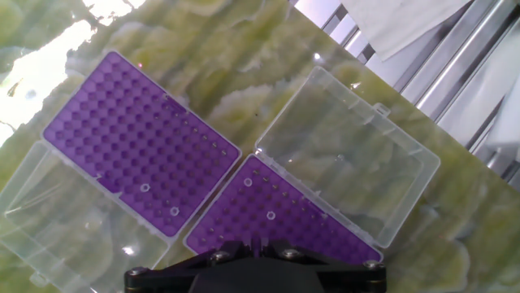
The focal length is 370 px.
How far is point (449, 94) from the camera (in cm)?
32.2
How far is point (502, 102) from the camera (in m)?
0.321
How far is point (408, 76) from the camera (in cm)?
32.1
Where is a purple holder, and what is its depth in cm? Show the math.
Position in the image: (132, 137)
Edges: (76, 93), (207, 196)
Apparent size = sqrt((207 - 76)**2 + (196 - 93)**2) = 167 px
True size ~ 12.0 cm
Depth = focal length * true size / apparent size = 370 * 12.0 / 167 = 26.6 cm
